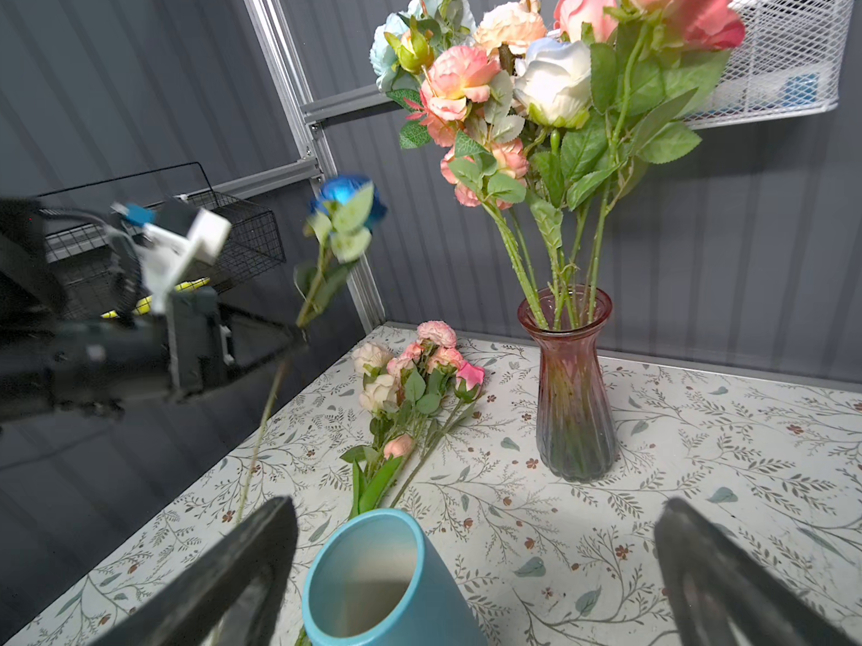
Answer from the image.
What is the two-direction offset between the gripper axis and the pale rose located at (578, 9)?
Right 8.2 cm, then up 16.1 cm.
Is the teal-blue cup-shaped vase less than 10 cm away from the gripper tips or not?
No.
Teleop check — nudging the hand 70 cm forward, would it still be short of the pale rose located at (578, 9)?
No.
